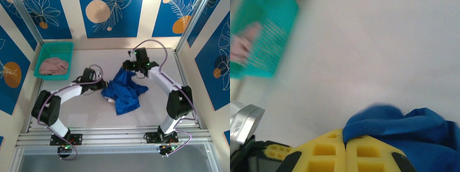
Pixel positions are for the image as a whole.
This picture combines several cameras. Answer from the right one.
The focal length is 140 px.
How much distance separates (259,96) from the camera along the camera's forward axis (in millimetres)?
494

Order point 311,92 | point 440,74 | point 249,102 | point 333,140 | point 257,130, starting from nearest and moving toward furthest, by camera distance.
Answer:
point 333,140 < point 440,74 < point 311,92 < point 257,130 < point 249,102

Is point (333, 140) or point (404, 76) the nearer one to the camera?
point (333, 140)

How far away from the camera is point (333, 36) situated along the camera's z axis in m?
0.388

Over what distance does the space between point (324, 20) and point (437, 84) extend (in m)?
0.348

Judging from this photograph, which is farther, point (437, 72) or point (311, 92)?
point (311, 92)

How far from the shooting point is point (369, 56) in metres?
0.314

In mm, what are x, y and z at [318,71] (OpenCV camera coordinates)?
(-70, -39, 382)

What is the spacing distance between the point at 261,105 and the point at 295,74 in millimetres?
173

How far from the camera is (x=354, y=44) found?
0.343 meters

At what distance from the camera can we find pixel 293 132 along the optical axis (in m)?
0.369

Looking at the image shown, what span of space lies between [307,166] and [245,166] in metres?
0.192

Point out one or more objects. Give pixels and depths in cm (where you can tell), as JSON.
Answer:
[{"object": "blue t-shirt", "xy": [399, 125]}, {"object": "teal basket", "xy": [266, 39], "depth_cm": 41.6}]

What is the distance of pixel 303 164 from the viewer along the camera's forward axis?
2.17 inches

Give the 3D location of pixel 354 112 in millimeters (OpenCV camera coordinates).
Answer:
(21, 55, 297)

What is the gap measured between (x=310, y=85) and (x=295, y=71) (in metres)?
0.085

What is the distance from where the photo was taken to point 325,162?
0.192ft

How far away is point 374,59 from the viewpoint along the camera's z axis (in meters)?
0.306
